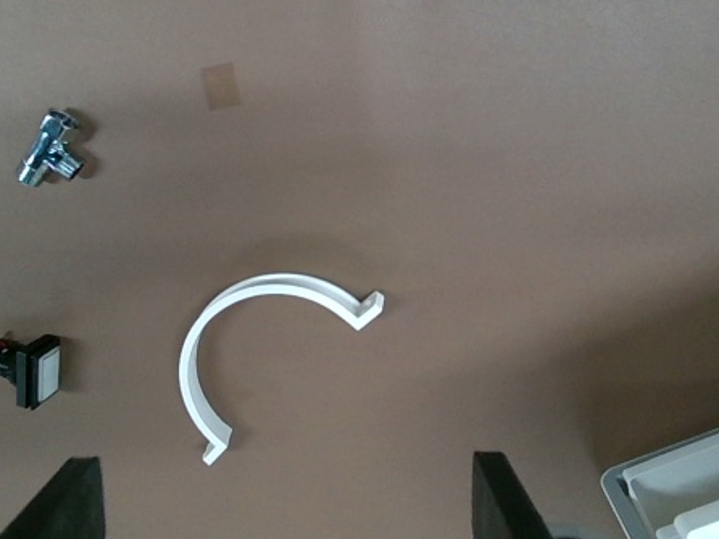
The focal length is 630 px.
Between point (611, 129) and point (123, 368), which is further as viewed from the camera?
point (123, 368)

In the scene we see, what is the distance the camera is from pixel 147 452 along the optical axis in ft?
1.74

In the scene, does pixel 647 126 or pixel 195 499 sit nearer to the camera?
pixel 647 126

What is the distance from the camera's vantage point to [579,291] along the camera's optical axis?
18.75 inches

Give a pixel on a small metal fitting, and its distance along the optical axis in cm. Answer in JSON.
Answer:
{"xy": [52, 149], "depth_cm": 42.9}

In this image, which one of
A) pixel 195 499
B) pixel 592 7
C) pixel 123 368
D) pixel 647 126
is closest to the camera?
pixel 592 7

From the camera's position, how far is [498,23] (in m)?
0.41

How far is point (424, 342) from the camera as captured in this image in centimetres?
49.3

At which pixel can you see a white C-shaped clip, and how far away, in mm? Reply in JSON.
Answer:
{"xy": [208, 318], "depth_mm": 471}

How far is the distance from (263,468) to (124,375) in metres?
0.14

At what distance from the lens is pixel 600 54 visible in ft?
1.37

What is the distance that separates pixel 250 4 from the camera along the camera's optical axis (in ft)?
1.34

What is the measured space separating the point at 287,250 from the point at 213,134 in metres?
0.10

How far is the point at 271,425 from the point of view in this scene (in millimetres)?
520

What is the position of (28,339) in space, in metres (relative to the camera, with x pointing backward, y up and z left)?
(-0.496, -0.057, 0.268)

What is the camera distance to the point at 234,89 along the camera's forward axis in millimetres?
427

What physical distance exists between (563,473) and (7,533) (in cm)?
49.0

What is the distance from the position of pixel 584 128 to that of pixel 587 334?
0.16m

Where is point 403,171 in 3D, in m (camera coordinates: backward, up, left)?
(-0.447, 0.070, -0.031)
